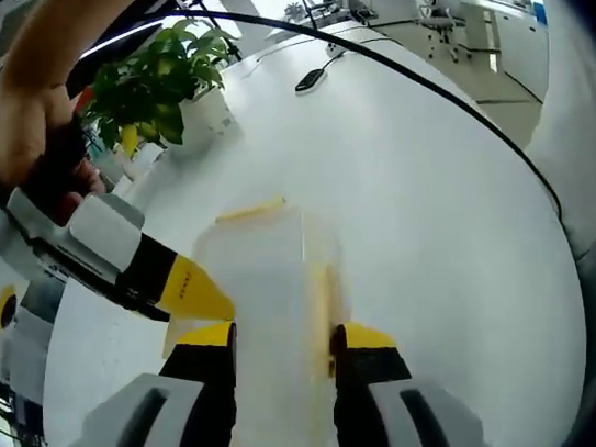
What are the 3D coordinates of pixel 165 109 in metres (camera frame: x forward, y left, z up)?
(0.354, 0.253, 0.219)

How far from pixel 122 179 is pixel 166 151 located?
0.368 meters

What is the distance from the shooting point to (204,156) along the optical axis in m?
0.466

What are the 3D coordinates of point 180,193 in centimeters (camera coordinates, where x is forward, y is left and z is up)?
(41.2, 22.9, 5.7)

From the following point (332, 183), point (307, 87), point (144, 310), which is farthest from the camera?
point (307, 87)

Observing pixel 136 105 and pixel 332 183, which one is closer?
pixel 332 183

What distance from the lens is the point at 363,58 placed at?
47.2 cm

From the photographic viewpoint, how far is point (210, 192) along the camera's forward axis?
1.191ft

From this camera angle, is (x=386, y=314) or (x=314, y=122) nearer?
(x=386, y=314)

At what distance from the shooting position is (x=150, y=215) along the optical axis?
0.422 m

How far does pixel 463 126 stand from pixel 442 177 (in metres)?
0.104

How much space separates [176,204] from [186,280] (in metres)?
0.357

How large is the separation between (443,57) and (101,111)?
291.6cm

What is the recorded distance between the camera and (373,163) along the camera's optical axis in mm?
256

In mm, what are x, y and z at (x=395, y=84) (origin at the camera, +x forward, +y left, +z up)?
(342, -182, 252)

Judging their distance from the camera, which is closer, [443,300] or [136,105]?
[443,300]

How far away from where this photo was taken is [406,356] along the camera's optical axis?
13.6 cm

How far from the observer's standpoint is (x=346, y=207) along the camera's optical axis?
0.237 meters

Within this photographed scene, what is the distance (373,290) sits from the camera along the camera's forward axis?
17.7 cm

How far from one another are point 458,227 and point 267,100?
511 millimetres

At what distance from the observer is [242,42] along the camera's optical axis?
4199mm

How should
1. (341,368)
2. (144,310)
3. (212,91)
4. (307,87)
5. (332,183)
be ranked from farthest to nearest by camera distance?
(307,87) > (212,91) > (332,183) > (144,310) > (341,368)

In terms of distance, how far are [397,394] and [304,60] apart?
83.8cm
